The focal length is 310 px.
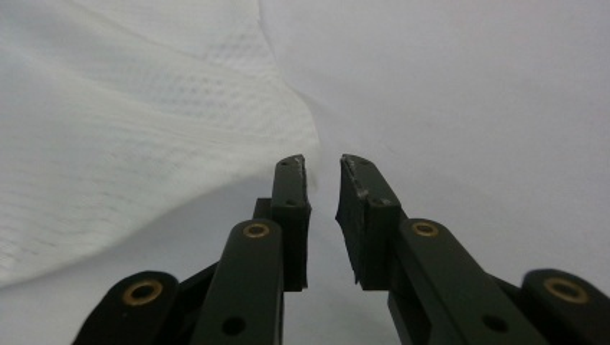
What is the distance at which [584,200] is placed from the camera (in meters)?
0.14

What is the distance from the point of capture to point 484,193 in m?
0.14

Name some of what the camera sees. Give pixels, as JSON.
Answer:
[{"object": "mesh", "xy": [108, 144]}]

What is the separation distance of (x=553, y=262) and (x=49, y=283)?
0.23 m

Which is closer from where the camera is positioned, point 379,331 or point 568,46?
point 379,331

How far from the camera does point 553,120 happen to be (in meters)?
0.15

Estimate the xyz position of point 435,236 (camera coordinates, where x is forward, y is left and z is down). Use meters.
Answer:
(0.069, -0.029, 0.014)

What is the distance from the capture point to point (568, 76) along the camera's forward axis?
16.3cm

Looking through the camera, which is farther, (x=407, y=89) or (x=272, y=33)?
(x=272, y=33)

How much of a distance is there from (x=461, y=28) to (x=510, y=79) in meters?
0.05

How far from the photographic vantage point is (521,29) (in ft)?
0.59

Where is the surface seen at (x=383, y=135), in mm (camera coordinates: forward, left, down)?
(165, -42, -19)

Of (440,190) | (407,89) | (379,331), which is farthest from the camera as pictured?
(407,89)

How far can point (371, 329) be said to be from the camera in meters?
0.13

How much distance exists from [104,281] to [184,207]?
0.06 metres

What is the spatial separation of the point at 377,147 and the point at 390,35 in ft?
0.27

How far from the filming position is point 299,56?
197mm

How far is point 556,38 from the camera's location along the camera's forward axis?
17.5 centimetres
